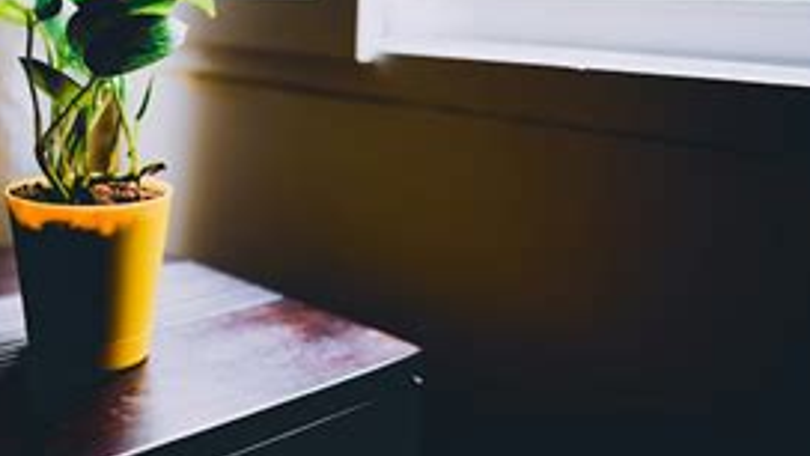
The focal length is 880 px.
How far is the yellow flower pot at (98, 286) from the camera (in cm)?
72.4
